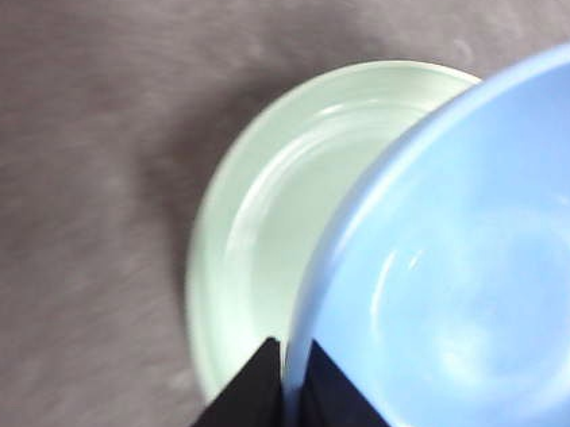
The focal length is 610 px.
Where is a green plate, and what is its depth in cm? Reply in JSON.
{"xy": [278, 185], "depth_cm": 27.1}
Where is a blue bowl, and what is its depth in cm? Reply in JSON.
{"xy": [507, 288], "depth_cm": 16.0}
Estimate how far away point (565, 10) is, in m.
0.347
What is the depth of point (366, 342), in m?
0.150
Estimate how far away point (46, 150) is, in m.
0.253
